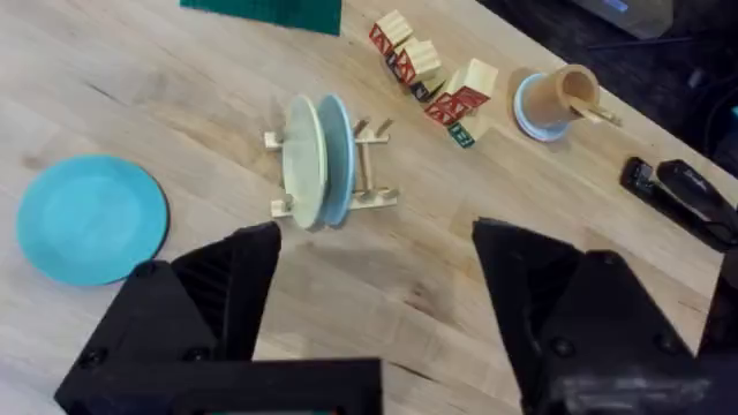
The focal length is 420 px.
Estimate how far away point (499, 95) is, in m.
0.503
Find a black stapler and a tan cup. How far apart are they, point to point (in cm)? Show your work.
Black stapler: at (683, 195), depth ≈ 50.1 cm
Tan cup: at (549, 111), depth ≈ 45.7 cm
Gap in the image plane ≈ 20.0 cm
Depth gap = 50.1 − 45.7 = 4.4 cm
Distance = √(gap in the image plane² + depth gap²) = √(20.0² + 4.4²) = 20.5 cm
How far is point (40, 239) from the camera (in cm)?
35.6
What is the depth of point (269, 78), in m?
0.432
